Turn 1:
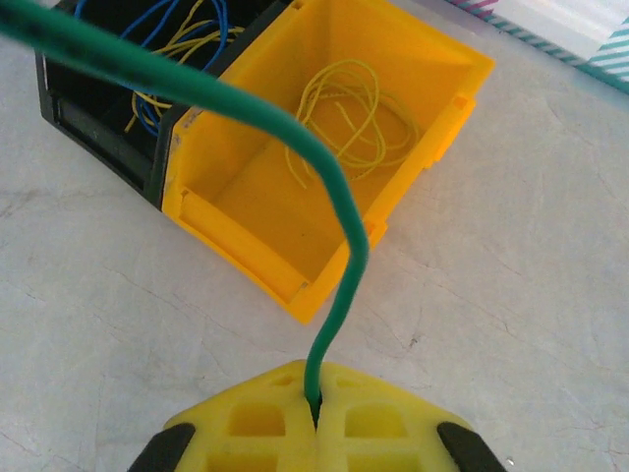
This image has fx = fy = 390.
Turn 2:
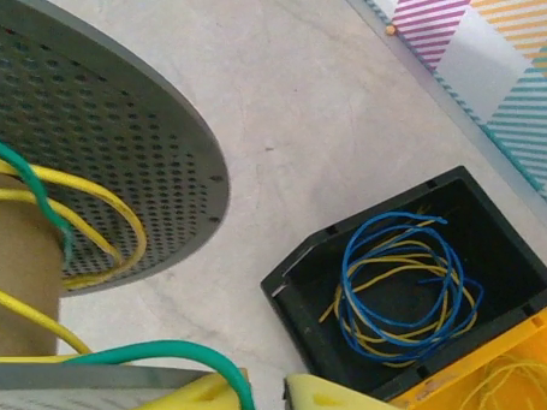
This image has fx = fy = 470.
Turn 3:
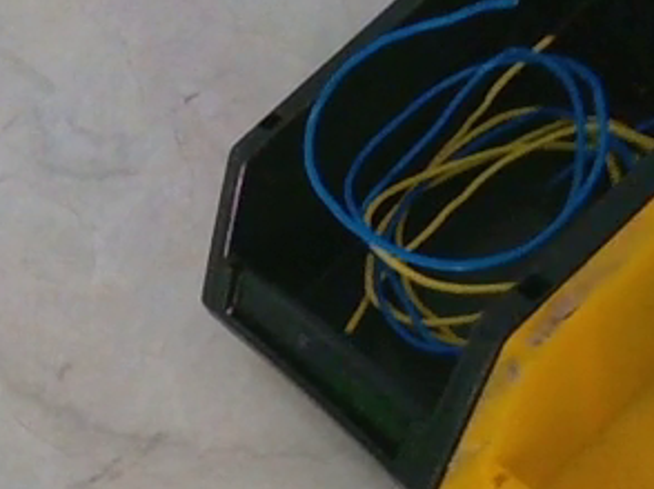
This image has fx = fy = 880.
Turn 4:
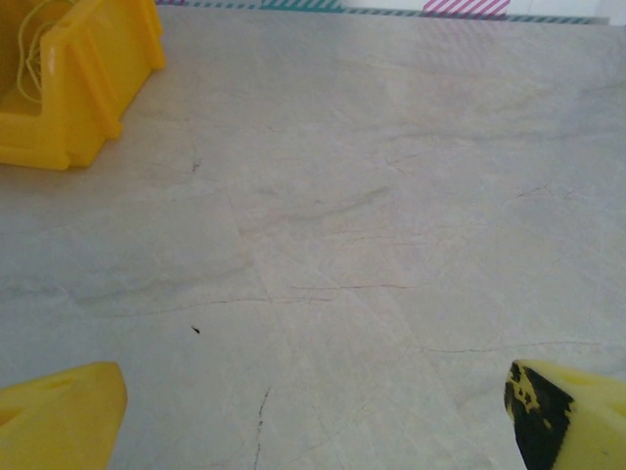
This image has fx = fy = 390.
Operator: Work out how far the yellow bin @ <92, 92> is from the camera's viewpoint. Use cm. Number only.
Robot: 23.1
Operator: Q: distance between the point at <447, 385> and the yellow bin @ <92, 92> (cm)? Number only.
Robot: 25.4
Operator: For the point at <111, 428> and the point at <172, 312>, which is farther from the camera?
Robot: point at <172, 312>
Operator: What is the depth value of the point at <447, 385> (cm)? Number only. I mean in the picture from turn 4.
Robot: 16.9
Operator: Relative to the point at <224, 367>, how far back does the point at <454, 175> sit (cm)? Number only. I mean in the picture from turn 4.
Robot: 7.5
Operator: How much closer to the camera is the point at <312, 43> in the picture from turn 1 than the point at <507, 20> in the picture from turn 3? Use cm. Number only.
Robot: 8.9
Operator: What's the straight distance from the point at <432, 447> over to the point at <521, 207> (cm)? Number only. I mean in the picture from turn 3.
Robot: 12.3
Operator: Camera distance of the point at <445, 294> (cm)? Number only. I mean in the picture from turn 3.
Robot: 32.0
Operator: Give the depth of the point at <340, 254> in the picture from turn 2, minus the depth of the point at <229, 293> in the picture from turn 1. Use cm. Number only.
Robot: 11.0
